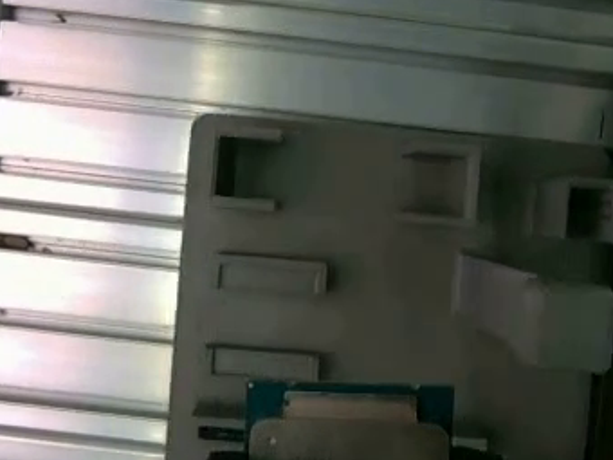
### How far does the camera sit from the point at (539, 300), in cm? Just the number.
23.2

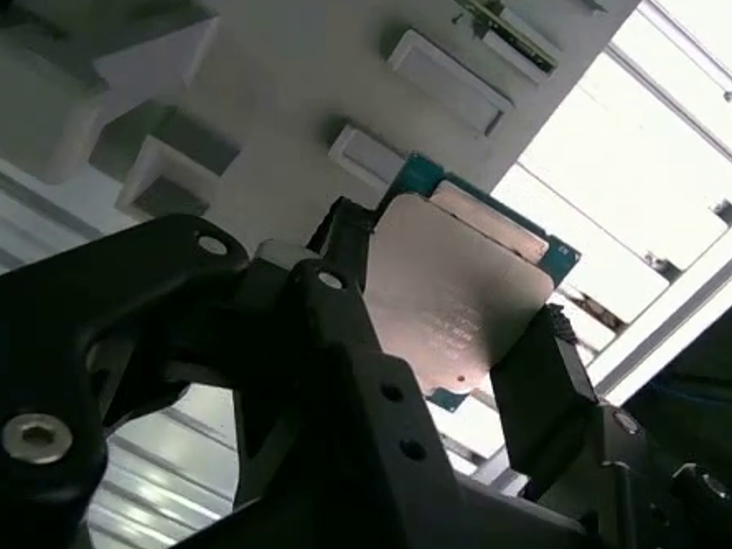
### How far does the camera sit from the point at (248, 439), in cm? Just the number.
10.5

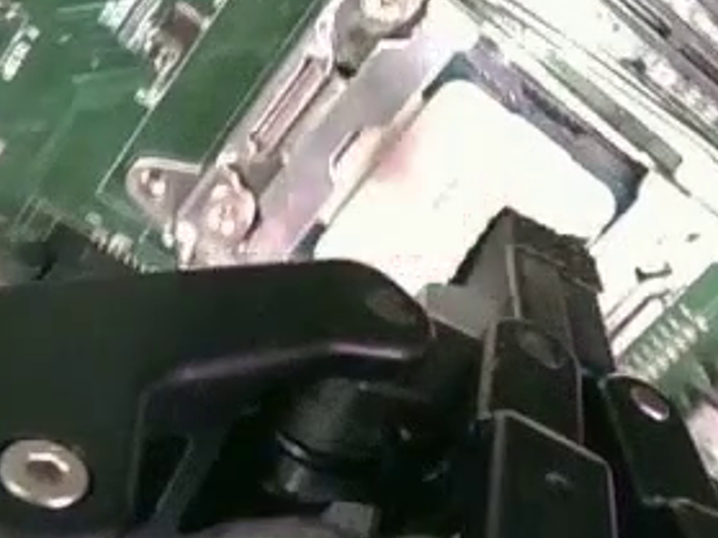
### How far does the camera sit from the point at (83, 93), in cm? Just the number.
18.0

